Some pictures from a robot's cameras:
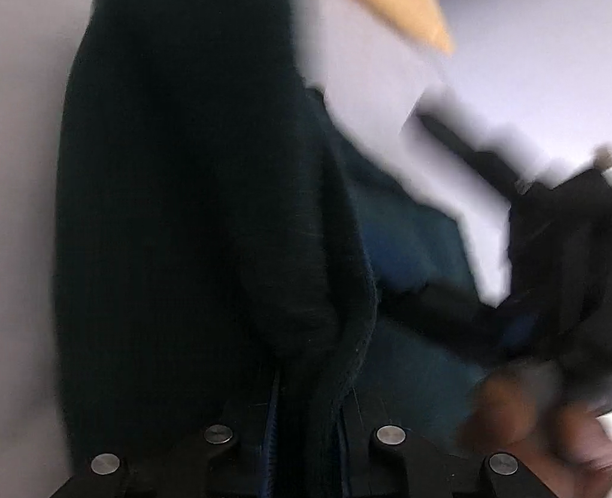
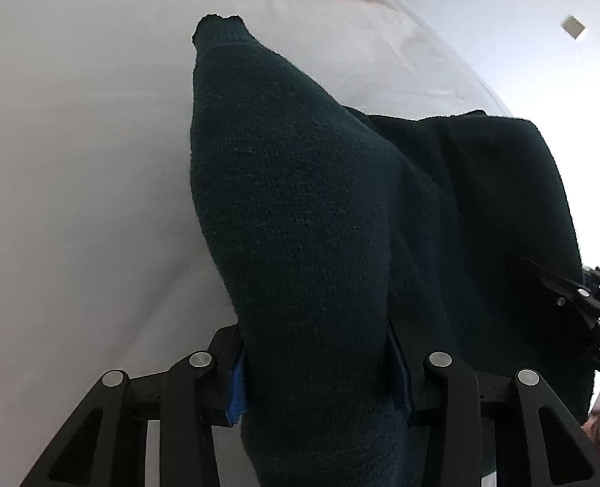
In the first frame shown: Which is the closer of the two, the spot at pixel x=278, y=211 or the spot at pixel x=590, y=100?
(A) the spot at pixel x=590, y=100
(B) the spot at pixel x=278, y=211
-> B
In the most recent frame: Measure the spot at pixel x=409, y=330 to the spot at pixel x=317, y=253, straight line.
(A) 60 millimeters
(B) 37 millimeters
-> B
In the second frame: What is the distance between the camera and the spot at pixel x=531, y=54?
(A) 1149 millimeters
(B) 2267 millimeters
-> A
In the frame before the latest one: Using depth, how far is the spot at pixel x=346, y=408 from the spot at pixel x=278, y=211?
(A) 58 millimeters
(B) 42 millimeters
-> A
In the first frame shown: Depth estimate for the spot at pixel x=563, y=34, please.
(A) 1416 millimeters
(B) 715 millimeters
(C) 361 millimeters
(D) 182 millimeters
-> A
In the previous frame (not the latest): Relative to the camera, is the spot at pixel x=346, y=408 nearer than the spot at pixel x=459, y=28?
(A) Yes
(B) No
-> A
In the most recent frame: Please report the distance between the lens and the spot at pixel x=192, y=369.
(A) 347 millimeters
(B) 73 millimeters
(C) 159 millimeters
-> B
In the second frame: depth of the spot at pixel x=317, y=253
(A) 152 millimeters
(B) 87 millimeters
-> B
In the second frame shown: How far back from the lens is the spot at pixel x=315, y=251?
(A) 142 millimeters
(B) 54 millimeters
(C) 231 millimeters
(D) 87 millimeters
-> D
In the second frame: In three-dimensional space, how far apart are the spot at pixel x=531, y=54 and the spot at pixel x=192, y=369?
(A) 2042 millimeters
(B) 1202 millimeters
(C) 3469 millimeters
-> A
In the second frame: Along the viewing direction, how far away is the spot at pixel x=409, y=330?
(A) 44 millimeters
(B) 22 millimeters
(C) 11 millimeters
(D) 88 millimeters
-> D
